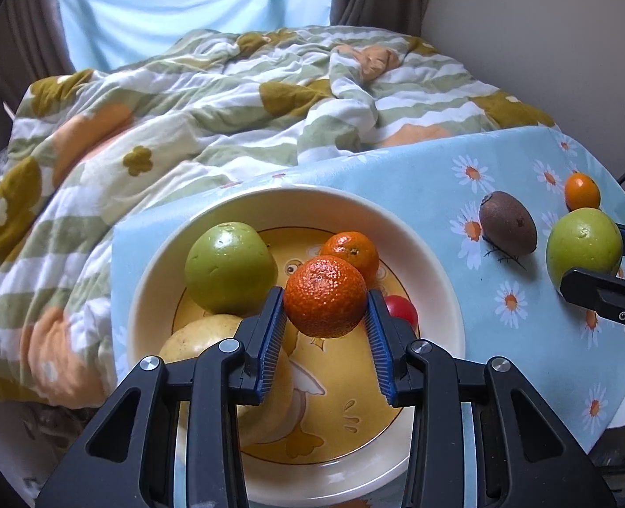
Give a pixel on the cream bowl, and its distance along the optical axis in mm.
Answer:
(434,274), 156 mm

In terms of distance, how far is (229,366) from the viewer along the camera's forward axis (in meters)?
0.075

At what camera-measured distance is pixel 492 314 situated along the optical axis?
176mm

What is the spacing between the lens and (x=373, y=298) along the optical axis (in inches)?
4.39

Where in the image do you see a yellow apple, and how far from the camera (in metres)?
(196,340), 0.105 metres

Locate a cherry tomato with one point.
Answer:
[402,309]

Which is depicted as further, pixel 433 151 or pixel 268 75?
pixel 268 75

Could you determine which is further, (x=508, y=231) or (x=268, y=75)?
(x=268, y=75)

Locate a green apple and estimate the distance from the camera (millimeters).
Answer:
[229, 267], 138 millimeters

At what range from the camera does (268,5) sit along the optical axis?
862 mm

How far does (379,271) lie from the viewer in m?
0.184

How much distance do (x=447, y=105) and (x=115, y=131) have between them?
2.809 ft

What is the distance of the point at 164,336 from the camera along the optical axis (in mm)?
154

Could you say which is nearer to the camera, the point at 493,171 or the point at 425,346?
the point at 425,346

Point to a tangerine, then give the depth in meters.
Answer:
(325, 297), 0.103 meters

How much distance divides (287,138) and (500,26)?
3.141ft

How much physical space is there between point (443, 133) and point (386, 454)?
1.843 ft

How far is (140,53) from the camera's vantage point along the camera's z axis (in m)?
0.813

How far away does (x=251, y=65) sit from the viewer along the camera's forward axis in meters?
0.689

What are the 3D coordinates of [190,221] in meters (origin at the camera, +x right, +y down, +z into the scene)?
(-0.081, -0.020, 0.166)

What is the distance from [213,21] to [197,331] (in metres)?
1.371

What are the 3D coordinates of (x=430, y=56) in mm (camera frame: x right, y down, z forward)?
(428, -716, 729)
